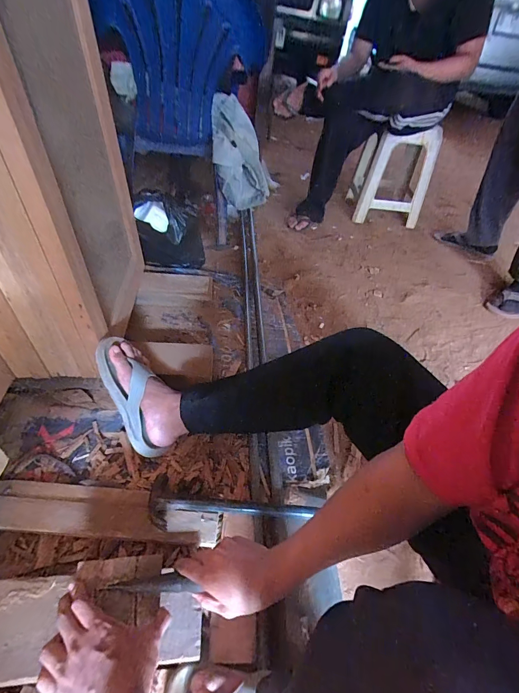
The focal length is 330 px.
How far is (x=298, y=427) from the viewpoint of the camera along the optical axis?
627 mm

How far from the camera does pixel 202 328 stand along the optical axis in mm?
1060

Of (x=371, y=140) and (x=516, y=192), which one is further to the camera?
(x=371, y=140)

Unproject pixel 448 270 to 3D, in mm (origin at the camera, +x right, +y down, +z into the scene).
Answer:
(855, -342, 1499)

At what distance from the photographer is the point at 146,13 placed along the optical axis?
2.830ft

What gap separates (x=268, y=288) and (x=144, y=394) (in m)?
0.703

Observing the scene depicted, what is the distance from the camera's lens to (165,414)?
0.711 m

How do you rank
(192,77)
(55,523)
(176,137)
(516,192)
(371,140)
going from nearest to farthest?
(55,523)
(192,77)
(176,137)
(516,192)
(371,140)

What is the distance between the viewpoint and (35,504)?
632mm

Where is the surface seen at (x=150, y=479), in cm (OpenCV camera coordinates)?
(-23.4, 28.5, 71.2)

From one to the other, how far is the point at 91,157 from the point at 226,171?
602 mm

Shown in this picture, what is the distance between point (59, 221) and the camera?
557 millimetres

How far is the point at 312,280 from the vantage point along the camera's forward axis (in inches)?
54.01

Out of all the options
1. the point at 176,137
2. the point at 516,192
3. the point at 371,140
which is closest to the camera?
the point at 176,137

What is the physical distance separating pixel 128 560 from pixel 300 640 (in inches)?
12.44

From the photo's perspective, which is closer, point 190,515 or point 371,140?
point 190,515

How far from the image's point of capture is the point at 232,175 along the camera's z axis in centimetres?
132.4

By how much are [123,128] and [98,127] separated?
0.503 m

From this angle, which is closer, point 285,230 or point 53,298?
point 53,298

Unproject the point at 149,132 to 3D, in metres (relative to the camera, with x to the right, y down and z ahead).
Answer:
(-0.397, -0.773, 1.201)

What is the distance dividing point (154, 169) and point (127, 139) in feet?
0.491

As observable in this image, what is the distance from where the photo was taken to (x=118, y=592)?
0.458 meters

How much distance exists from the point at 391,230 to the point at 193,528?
1.718 metres
